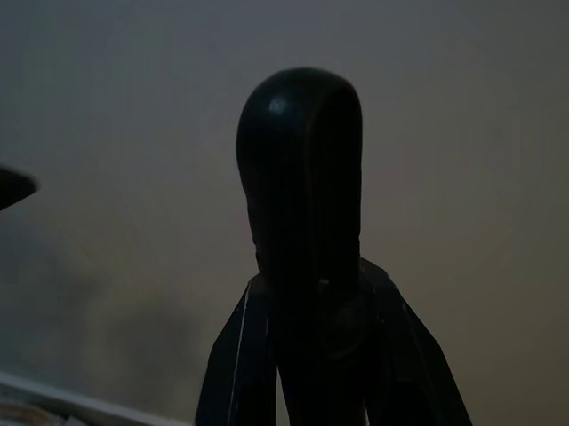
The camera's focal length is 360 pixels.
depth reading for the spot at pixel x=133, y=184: 42.5 centimetres.
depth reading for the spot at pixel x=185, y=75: 35.0 centimetres.
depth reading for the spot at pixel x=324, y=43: 30.7 centimetres.
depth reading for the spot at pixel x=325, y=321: 6.9 centimetres.
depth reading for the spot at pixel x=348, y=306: 7.0 centimetres.
